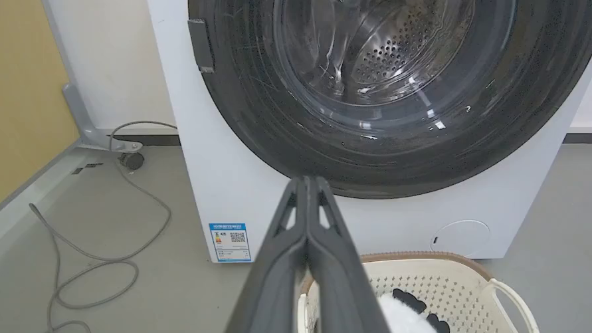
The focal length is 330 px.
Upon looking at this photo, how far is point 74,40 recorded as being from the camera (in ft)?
3.228

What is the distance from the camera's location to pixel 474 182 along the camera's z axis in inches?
21.62

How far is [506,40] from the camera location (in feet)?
1.396

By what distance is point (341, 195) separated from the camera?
53.1 centimetres

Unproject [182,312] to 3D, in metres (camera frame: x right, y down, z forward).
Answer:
(-0.220, 0.284, 0.637)

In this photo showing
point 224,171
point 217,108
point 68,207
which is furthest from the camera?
point 68,207

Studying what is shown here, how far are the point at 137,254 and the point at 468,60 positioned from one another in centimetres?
78.2

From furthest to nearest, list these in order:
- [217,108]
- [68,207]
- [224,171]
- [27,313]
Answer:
[68,207] > [27,313] > [224,171] > [217,108]

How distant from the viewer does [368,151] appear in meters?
0.500

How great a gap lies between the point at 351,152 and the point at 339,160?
22mm

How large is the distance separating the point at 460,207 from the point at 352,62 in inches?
13.06

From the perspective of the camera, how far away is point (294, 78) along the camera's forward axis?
1.595ft

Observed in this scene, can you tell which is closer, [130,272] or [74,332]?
[74,332]

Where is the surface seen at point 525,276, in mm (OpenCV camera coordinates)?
(491, 236, 654)

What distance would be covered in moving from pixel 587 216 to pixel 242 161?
0.899 metres

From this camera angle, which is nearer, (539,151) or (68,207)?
(539,151)

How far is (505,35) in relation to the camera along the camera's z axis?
1.392ft

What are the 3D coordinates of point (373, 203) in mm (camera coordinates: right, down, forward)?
(140, 68, 582)

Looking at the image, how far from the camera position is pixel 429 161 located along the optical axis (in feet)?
1.608

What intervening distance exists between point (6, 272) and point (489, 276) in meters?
0.991

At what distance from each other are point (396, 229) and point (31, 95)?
3.249ft

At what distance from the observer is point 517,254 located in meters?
0.702

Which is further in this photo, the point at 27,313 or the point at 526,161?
the point at 27,313
